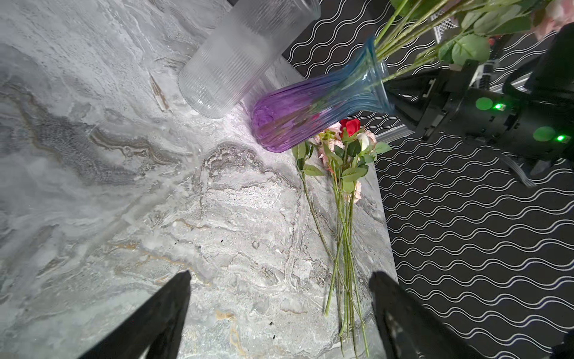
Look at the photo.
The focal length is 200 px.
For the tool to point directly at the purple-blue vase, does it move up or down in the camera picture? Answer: up
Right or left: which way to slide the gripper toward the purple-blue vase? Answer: right
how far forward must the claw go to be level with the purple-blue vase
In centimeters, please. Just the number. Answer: 25.4
